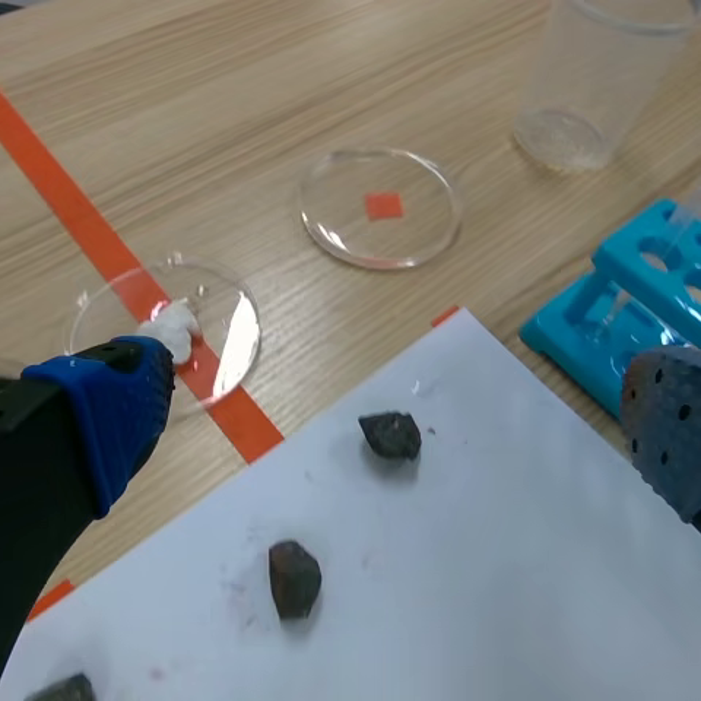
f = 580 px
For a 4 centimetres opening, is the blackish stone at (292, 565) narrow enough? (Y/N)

Y.

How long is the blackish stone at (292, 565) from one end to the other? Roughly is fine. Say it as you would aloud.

Three centimetres.

